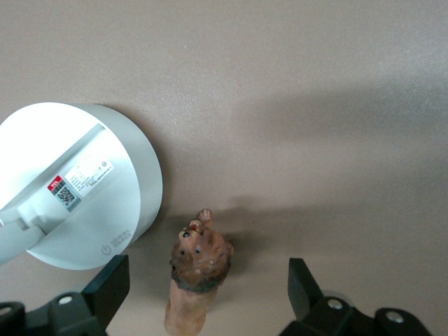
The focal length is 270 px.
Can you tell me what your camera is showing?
I see a round white object with a printed label and a small brown animal figurine on a plain greyish-beige surface, with my gripper's jaws at the bottom edge.

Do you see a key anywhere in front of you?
No, there is no key in view.

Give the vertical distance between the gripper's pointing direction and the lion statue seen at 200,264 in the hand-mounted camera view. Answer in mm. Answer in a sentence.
I'd say 17 mm up.

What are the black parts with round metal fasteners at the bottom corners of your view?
They are the jaws of my gripper.

